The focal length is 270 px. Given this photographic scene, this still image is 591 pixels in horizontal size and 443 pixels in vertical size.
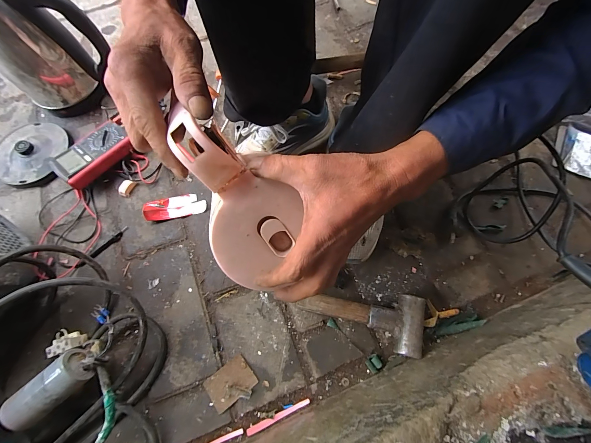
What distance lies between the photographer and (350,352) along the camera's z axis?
433 mm

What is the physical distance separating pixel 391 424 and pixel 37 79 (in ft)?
2.774

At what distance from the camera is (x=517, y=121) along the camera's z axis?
219 millimetres

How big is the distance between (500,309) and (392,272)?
0.188 meters

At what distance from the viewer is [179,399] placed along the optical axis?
1.385 feet

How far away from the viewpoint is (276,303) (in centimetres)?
46.7

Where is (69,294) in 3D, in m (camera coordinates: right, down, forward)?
(-0.398, 0.130, 0.485)

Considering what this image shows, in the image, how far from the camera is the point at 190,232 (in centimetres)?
51.5

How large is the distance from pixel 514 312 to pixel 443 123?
0.360m

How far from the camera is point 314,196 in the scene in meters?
0.231

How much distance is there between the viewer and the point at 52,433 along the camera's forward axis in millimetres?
392

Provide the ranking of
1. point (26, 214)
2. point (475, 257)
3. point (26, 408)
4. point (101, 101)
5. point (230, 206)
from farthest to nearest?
point (101, 101) > point (26, 214) > point (475, 257) > point (26, 408) > point (230, 206)

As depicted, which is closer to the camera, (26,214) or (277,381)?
(277,381)

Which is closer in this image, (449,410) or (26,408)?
(449,410)

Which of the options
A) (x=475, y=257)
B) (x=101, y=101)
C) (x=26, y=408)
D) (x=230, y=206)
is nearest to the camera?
(x=230, y=206)

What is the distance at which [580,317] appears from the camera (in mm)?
308

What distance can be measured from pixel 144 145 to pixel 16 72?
54.2 centimetres

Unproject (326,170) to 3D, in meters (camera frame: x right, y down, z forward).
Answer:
(0.026, -0.042, 0.222)

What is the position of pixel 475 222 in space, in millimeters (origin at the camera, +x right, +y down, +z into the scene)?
(340, 1, 504)

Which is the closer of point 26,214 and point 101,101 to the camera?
point 26,214

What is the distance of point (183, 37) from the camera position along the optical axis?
0.723ft

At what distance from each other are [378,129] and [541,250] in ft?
1.421

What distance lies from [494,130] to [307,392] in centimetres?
42.1
